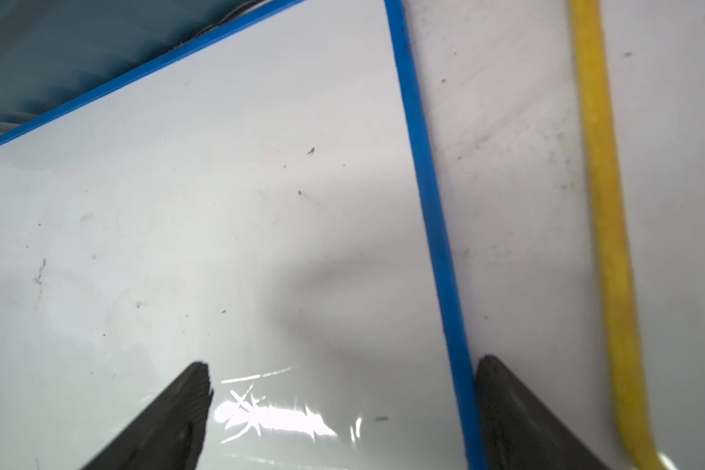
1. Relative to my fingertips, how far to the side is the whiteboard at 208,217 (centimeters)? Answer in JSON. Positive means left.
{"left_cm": 6.1}
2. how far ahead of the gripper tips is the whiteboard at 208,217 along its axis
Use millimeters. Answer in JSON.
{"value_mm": 65}
